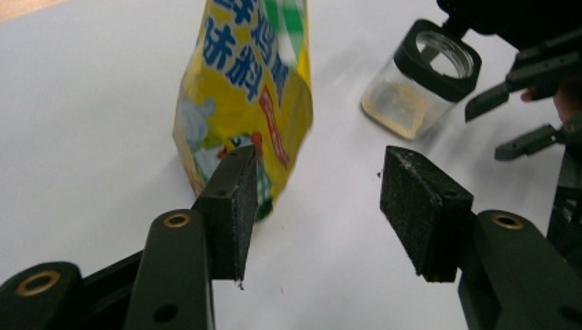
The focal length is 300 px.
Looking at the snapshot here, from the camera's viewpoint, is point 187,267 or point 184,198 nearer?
point 187,267

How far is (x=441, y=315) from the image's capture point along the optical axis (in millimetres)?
240

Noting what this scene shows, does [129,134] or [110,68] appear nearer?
[129,134]

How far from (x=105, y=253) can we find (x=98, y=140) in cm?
8.6

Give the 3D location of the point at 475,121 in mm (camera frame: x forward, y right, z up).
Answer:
(364, 227, 53)

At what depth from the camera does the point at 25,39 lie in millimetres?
248

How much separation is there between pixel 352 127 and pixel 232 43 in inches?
7.44

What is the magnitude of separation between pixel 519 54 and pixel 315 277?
26.5 cm

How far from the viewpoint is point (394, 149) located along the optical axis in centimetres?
10.2

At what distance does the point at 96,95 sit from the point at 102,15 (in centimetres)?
9.6

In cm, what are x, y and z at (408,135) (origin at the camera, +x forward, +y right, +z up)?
(30.8, 12.1, 3.1)

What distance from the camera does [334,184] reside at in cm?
26.8

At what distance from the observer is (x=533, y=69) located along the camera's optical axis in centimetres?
25.1

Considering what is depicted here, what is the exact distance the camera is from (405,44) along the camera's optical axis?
0.835 ft

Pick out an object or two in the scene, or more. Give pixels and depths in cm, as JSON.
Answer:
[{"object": "pouch", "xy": [239, 103], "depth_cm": 15.2}, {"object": "jar", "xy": [419, 83], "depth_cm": 25.6}]

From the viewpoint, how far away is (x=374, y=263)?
0.801ft

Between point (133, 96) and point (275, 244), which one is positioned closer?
point (275, 244)

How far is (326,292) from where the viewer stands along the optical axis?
0.223m
